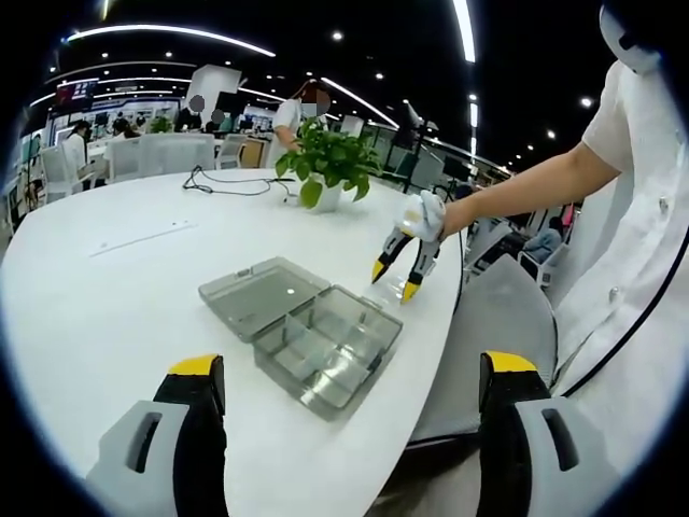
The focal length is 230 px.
(1) Which is closest to the camera between the box at column 323, row 346 and the spot at column 343, row 274? Reply in plain English.
Solution: The box at column 323, row 346 is closer.
(2) I'm wondering how far the spot at column 506, row 347 is from the box at column 323, row 346. No need to be exact. Reply in plain English.
Solution: roughly 26 cm
(3) Can you tell me which is farther away, the spot at column 506, row 302 or the spot at column 421, row 406? Reply in plain English.
Solution: That's the spot at column 506, row 302.
